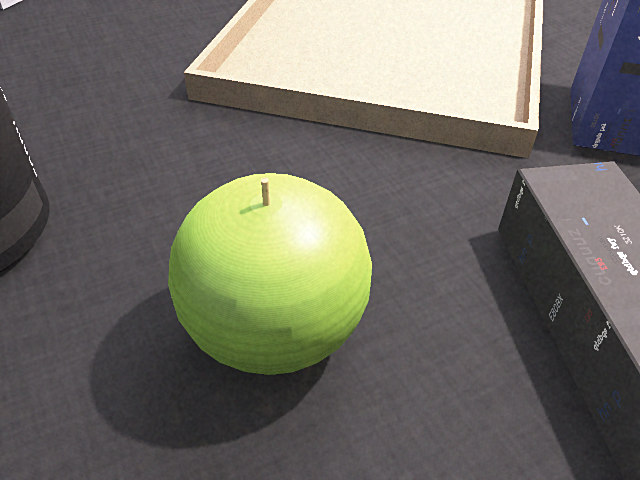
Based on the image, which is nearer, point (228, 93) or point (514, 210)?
point (514, 210)

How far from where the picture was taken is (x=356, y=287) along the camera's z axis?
0.196 m

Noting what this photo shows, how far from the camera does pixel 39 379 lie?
224mm

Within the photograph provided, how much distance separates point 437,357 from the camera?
0.233 metres

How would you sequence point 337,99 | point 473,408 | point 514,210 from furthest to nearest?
point 337,99 → point 514,210 → point 473,408

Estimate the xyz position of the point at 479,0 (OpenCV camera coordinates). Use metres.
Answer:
(0.129, -0.194, 0.468)

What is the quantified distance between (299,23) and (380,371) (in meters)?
0.301

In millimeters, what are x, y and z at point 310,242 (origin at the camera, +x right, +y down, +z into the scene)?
(-3, 1, 187)

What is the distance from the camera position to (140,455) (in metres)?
0.203

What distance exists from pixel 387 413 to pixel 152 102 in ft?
0.811

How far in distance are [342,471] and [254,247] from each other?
0.084 m

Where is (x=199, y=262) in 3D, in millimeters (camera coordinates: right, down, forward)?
(-39, 7, 188)

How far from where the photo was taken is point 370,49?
40.8 centimetres

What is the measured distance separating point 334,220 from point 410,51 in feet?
0.825

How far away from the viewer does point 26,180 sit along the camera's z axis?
25.6 centimetres

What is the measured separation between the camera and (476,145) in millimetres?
330

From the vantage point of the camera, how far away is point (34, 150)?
32.6cm

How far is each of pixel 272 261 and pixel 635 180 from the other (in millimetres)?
231

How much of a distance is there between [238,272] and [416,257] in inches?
4.51

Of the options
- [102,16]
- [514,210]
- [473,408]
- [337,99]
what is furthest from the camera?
[102,16]

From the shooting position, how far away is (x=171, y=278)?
20.1 cm

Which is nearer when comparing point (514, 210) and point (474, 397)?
point (474, 397)
